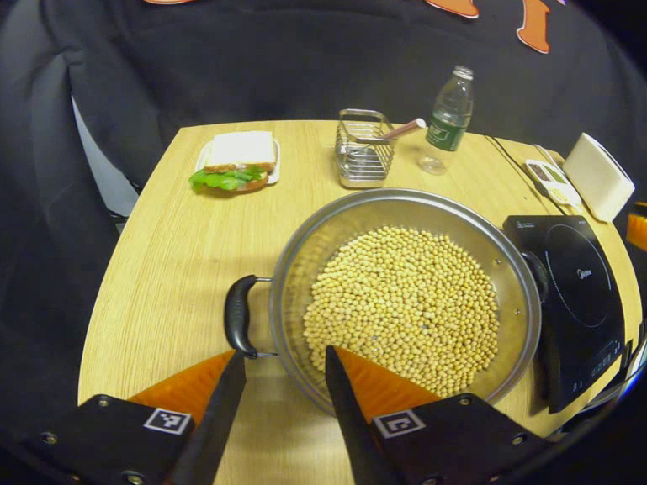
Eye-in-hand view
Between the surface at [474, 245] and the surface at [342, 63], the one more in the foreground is the surface at [474, 245].
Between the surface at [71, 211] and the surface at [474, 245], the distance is 71.2 cm.
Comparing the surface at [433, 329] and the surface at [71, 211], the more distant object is the surface at [71, 211].
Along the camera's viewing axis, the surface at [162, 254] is 28.2 cm out.
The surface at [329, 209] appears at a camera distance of 25.8 cm.
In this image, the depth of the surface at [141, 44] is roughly 30.2 cm.
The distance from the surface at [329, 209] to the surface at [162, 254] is 20.7 cm.
